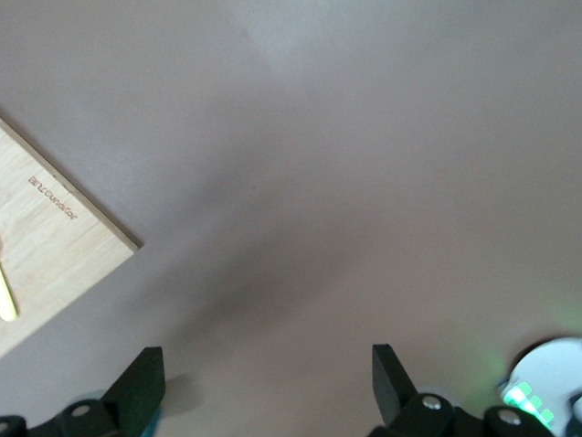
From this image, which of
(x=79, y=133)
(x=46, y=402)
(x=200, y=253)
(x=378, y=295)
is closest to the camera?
(x=79, y=133)

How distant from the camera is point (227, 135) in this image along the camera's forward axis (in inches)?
17.36

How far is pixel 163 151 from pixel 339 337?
1.290ft

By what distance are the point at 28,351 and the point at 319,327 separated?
1.537 feet

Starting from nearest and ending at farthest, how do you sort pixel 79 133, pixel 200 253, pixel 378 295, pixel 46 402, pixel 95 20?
1. pixel 95 20
2. pixel 79 133
3. pixel 200 253
4. pixel 378 295
5. pixel 46 402

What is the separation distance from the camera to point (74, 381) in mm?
594

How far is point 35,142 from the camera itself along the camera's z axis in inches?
17.19

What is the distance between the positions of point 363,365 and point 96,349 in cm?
44.4

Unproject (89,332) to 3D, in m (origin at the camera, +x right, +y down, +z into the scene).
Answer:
(-0.320, 0.181, 0.557)

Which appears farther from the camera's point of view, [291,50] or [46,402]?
[46,402]

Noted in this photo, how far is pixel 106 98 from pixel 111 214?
0.152 m

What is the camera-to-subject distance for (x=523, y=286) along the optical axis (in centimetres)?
54.8

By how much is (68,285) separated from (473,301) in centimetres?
61.0

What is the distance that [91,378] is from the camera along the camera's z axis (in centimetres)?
59.3

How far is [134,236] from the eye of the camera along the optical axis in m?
0.493

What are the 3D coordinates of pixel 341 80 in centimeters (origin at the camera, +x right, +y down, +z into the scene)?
(6.0, -16.3, 41.9)

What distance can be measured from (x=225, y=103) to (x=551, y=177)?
1.458 ft

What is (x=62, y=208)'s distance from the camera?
18.03 inches

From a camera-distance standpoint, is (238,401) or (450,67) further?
(238,401)

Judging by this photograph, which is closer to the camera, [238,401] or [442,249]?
[442,249]

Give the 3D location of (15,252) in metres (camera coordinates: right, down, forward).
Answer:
(-0.374, 0.046, 0.476)

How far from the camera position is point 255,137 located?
443 millimetres

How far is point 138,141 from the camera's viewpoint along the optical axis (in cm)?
44.1
